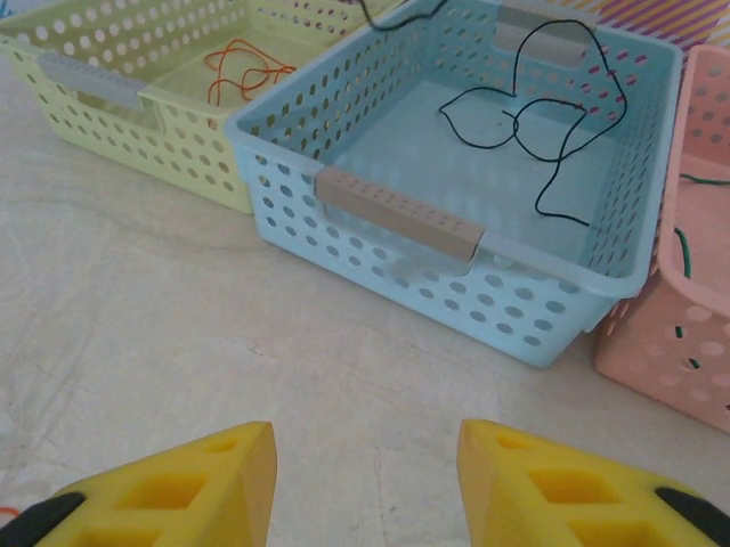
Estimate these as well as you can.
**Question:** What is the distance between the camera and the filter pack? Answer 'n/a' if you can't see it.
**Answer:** n/a

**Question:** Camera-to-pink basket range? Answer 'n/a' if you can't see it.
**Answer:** 7.4 inches

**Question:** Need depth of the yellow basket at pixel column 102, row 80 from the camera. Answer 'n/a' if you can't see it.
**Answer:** 10.0 inches

